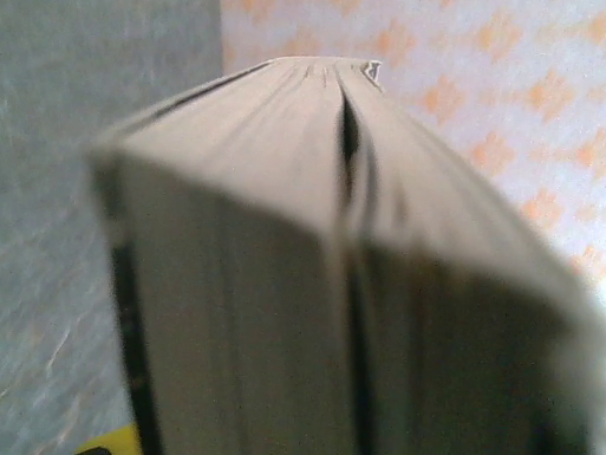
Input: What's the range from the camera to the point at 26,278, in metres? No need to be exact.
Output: around 0.33 m
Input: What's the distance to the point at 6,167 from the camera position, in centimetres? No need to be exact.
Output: around 31 cm
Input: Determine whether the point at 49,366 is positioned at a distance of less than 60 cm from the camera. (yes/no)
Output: yes
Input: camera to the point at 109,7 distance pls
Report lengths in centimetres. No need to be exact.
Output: around 40 cm
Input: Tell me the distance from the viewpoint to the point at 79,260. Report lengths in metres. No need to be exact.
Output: around 0.38 m
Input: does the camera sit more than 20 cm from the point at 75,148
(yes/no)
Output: yes
